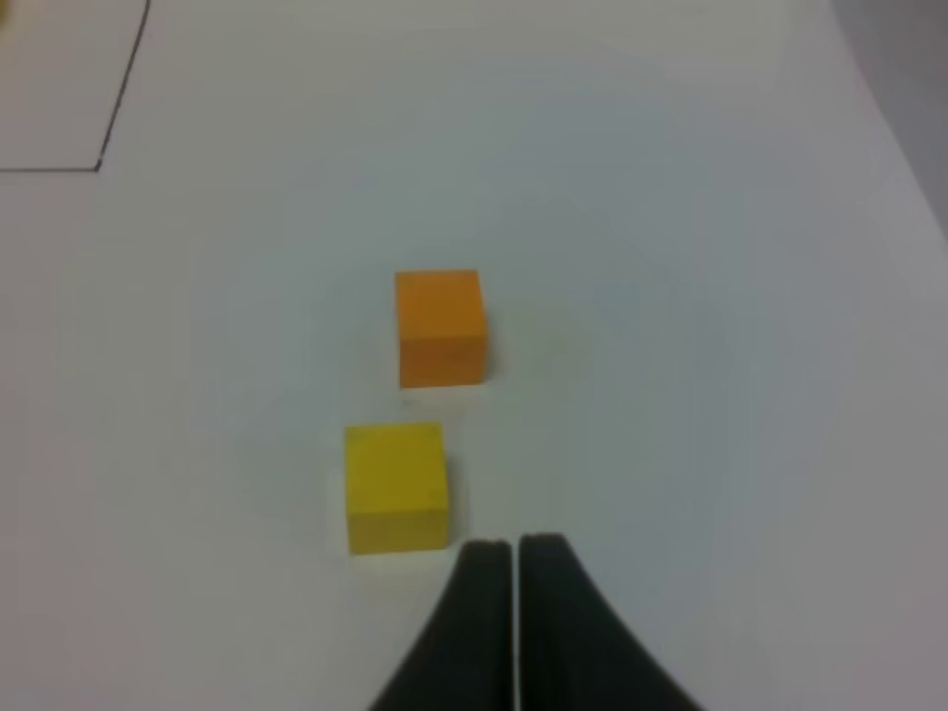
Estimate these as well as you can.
the yellow cube seen at (396, 477) lateral position vs fingertips:
Left: 0.03 metres
gripper tip distance to the orange block seen at (442, 319):
0.30 metres
the yellow cube seen at (396, 477) ahead of fingertips along the gripper's axis:
0.21 metres
